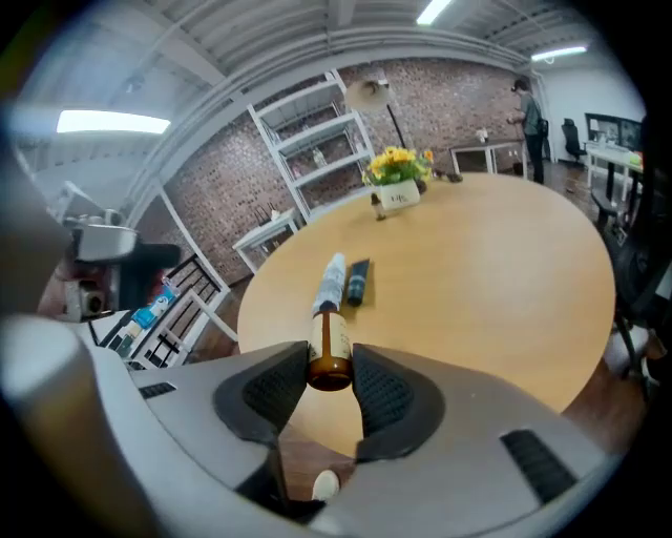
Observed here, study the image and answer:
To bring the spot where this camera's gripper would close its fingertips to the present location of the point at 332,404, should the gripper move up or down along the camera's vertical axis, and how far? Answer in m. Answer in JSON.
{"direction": "down", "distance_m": 0.092}

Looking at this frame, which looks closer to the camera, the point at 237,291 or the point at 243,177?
the point at 243,177

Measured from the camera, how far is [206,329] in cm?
200.3

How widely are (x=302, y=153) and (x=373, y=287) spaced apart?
240.7cm

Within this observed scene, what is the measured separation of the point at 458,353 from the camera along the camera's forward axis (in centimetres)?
11.9

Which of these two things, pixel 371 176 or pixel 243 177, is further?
pixel 243 177

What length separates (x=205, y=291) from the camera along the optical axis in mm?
2616

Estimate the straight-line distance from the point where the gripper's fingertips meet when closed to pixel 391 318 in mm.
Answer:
119

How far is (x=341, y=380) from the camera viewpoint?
0.093m

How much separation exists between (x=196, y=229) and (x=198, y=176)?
96.2 cm

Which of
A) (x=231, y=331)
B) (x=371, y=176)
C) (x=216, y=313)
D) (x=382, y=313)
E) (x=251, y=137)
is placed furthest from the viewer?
(x=216, y=313)

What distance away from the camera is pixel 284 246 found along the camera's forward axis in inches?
27.07

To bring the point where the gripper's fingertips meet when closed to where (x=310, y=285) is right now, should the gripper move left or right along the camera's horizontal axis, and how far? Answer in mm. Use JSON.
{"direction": "left", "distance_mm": 41}

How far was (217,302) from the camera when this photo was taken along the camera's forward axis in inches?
100.33

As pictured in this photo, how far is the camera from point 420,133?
185.5 cm

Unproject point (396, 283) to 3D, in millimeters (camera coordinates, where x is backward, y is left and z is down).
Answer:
(-236, -100, 31)

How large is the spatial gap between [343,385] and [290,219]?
177.0 centimetres

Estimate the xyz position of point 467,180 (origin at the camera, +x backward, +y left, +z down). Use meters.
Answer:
(-0.462, -0.526, -0.322)

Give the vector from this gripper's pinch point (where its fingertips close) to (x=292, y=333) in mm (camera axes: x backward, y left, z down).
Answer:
(-134, 58, 61)

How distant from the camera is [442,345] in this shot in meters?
0.134

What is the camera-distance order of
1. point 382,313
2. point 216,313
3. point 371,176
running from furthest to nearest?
point 216,313 → point 371,176 → point 382,313

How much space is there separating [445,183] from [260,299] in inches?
30.52

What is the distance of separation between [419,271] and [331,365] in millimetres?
206

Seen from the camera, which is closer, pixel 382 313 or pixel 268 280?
pixel 382 313

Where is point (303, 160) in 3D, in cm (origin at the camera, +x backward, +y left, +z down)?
(-202.6, 40.9, -147.8)

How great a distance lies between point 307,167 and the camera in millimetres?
2078

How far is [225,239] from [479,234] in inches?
125.02
